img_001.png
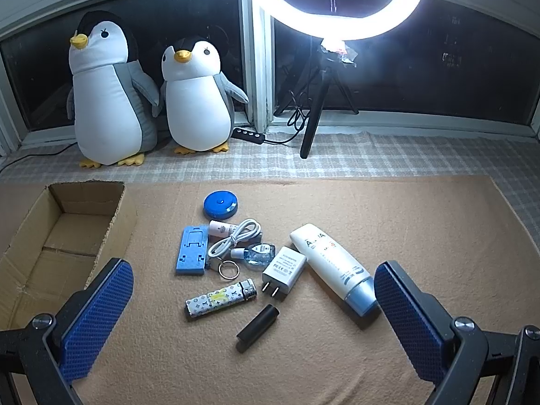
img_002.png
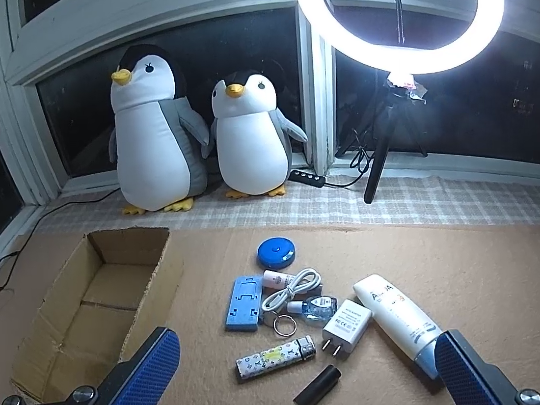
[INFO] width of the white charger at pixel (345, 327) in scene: 1.4 inches
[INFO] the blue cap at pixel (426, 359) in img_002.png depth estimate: 10.3 inches
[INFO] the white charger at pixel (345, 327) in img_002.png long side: 2.3 inches
